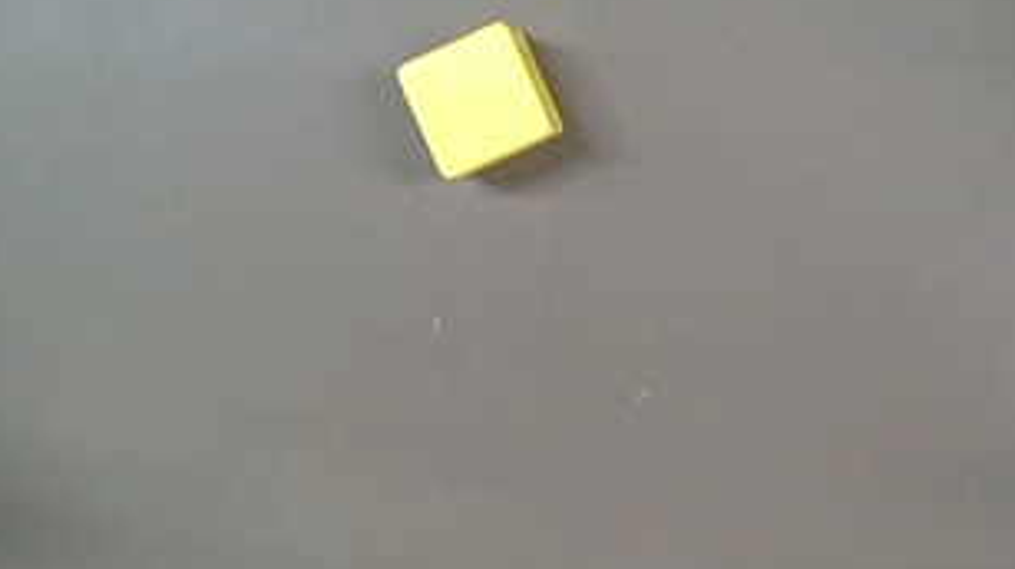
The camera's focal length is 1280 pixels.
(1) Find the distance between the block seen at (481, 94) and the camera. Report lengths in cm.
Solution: Roughly 51.4 cm from the viewpoint.
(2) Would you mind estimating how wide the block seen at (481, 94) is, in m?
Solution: Somewhere near 0.053 m.
